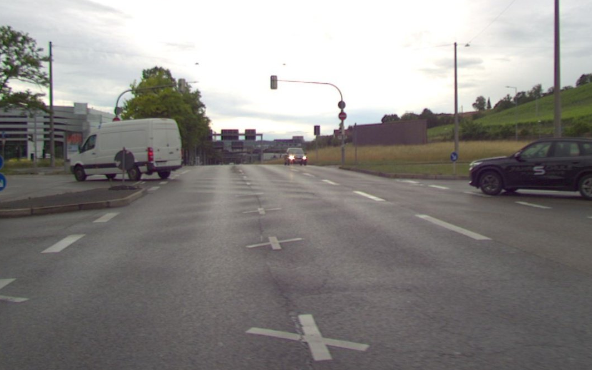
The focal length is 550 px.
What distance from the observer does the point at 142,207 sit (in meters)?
13.4

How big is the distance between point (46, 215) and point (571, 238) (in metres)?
10.5

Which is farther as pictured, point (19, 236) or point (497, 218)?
point (497, 218)

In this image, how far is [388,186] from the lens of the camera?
19.7m

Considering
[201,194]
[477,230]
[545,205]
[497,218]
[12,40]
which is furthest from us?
[12,40]

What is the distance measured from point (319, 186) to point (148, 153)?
336 inches

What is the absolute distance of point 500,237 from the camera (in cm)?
850

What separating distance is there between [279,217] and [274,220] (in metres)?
0.27

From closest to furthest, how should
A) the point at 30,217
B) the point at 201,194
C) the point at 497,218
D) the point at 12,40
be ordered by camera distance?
1. the point at 497,218
2. the point at 30,217
3. the point at 201,194
4. the point at 12,40

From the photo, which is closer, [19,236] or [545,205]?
[19,236]

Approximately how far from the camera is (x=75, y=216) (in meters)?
12.1

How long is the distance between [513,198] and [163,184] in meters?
13.0

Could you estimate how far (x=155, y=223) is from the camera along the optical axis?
1059 cm

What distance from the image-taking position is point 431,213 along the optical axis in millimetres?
11508

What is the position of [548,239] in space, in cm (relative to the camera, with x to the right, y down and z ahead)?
(380, 80, 830)

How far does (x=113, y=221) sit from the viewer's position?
11.3 m

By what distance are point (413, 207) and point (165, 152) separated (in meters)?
13.6

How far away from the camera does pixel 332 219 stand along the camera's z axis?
34.6ft

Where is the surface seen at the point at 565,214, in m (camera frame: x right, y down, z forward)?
(5.56, 0.59, 11.32)

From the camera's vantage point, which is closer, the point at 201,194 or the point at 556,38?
the point at 201,194

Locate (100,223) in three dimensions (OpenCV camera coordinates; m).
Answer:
(-3.77, 0.70, 10.98)

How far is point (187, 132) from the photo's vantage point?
2446 cm

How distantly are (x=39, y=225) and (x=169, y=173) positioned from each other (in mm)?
13012
